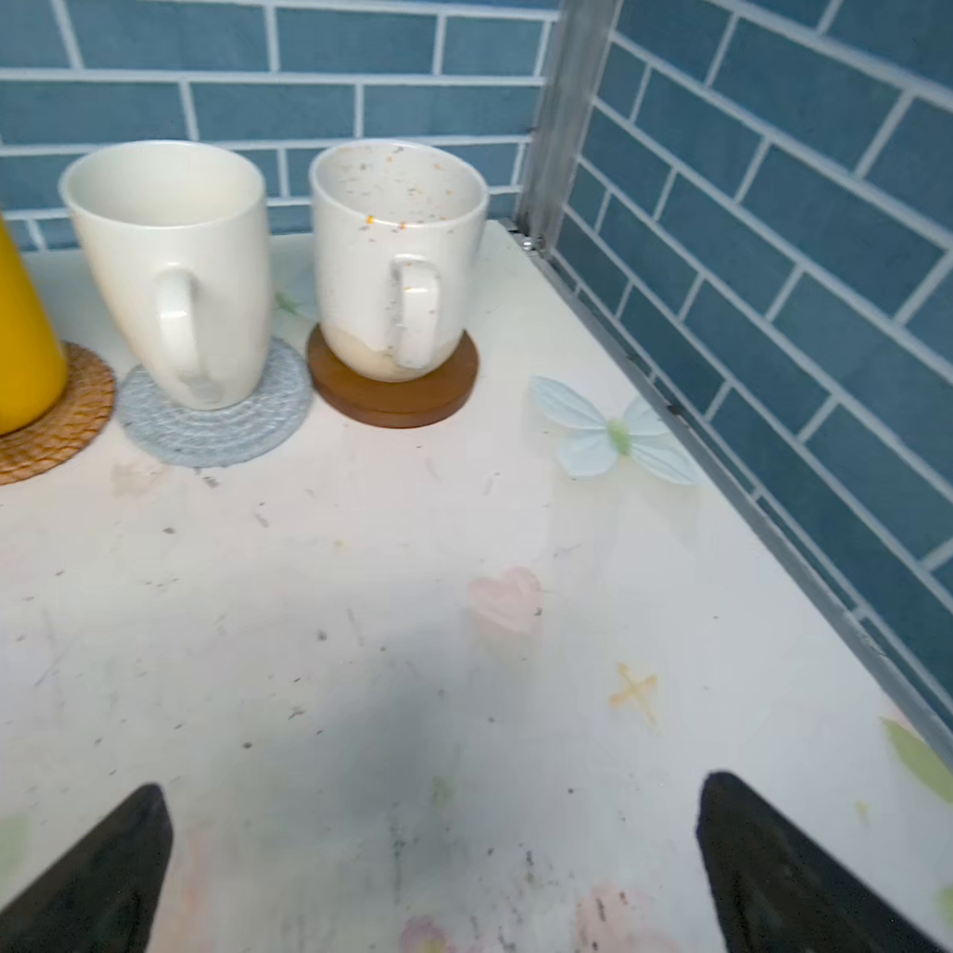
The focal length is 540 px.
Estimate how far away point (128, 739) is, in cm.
20.3
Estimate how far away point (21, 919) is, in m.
0.07
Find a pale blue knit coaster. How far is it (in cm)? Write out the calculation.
Position in the image: (223, 429)
Endpoints: (124, 429), (311, 388)
Apparent size = √((311 − 124)² + (429 − 388)²) = 191 px
Real size ≈ 10.2 cm
Distance = focal length × real size / apparent size = 540 × 10.2 / 191 = 28.8 cm
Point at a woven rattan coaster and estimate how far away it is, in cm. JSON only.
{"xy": [40, 445], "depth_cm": 27.3}
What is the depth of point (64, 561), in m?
0.24
